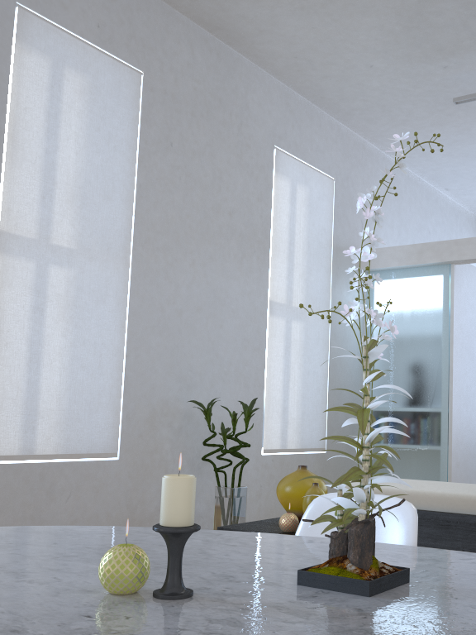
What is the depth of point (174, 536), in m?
0.890
